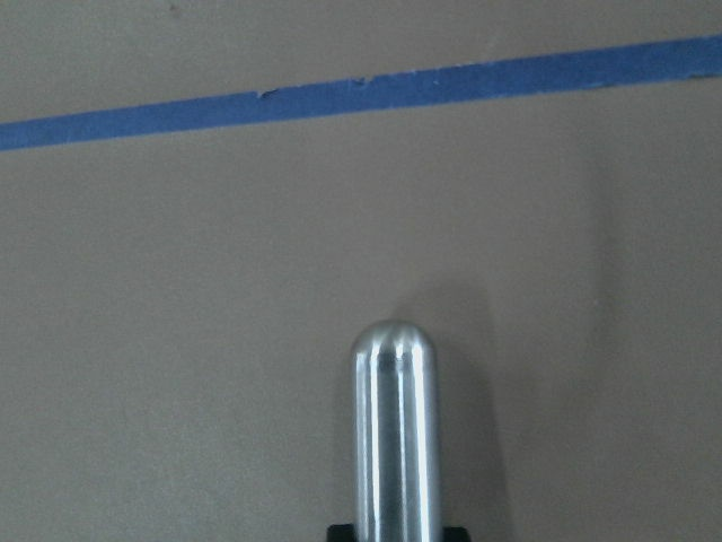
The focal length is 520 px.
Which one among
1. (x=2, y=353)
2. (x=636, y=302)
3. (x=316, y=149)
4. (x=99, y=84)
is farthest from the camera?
(x=2, y=353)

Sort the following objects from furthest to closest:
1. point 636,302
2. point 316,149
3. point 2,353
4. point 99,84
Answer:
point 2,353 → point 99,84 → point 316,149 → point 636,302

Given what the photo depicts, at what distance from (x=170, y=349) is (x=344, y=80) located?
0.354 feet

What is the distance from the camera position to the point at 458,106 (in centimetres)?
14.8

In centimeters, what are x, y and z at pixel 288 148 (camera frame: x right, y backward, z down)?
(-2.3, -16.4, -3.9)

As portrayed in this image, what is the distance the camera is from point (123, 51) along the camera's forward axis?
0.177m

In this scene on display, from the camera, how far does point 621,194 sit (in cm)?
13.8

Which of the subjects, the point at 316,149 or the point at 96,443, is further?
the point at 96,443

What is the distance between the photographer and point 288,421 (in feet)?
0.563

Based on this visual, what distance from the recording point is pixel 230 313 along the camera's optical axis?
0.175m

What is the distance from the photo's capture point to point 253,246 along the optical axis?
0.170 metres

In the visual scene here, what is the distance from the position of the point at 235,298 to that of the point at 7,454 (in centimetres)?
12.8

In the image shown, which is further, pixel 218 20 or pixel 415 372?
pixel 218 20

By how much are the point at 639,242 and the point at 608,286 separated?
14 mm

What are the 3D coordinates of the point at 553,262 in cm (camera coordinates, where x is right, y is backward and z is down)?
(5.3, -14.4, -0.3)

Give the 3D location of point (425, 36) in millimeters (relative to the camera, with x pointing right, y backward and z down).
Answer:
(18, -148, -67)

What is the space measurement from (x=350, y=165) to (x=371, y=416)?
7.3 cm

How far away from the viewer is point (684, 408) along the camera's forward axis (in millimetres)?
138

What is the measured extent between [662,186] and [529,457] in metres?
0.083

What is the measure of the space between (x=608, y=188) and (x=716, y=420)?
0.220 ft

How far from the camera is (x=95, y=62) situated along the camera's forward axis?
18.1 cm

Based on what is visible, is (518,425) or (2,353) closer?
(518,425)

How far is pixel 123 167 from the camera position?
0.182 metres
